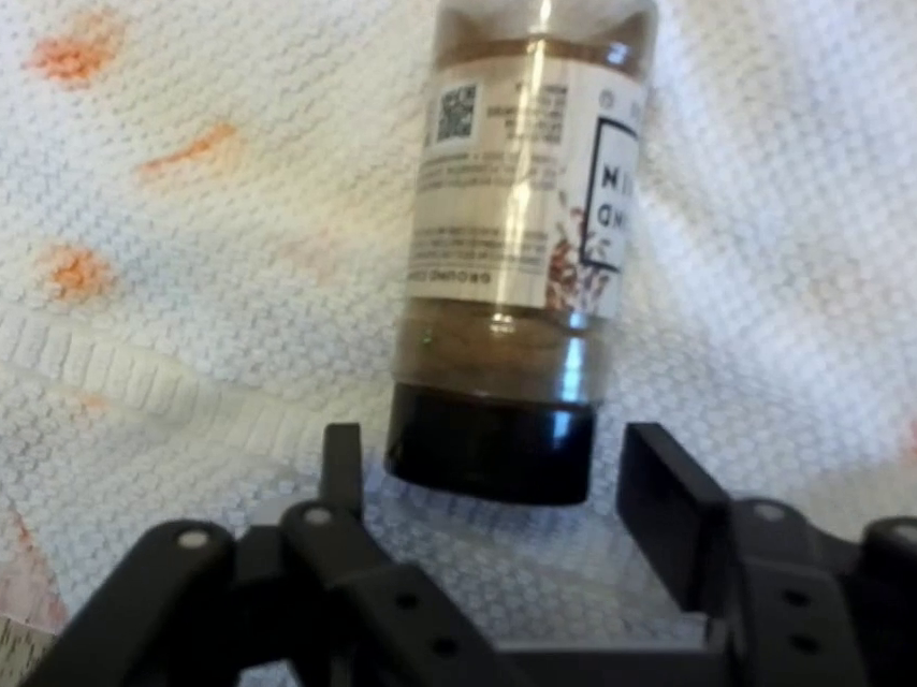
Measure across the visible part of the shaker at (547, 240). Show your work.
Real span ~ 4.5 cm
Opposite edges: (412, 224), (628, 250)
Span in the image = sqrt((628 - 412)**2 + (250 - 224)**2) = 218 px
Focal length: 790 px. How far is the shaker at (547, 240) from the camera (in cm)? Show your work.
Depth = focal length * real span / span in the image = 790 * 4.5 / 218 = 16.3 cm
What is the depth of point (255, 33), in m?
0.190
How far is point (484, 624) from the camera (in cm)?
19.3
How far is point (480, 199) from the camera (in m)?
0.156
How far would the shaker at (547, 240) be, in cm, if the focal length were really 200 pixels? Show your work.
Depth = focal length * real span / span in the image = 200 * 4.5 / 218 = 4.1 cm
